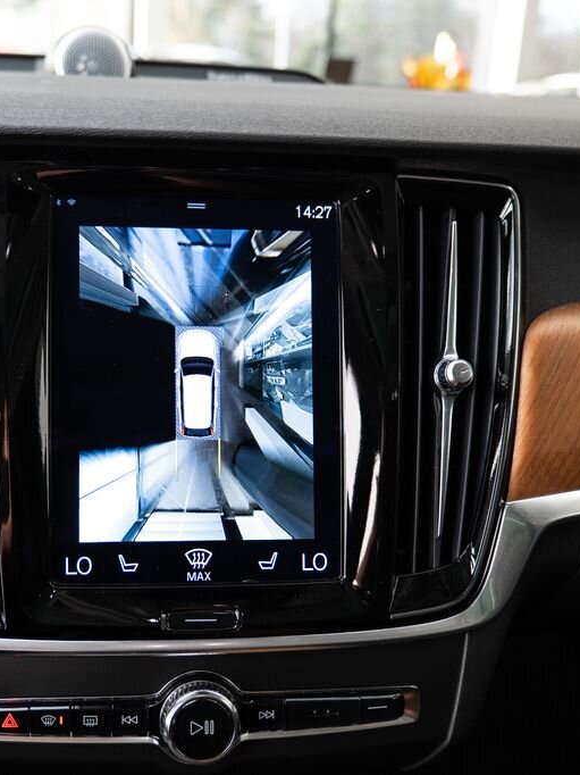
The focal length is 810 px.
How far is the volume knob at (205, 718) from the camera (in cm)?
36.6
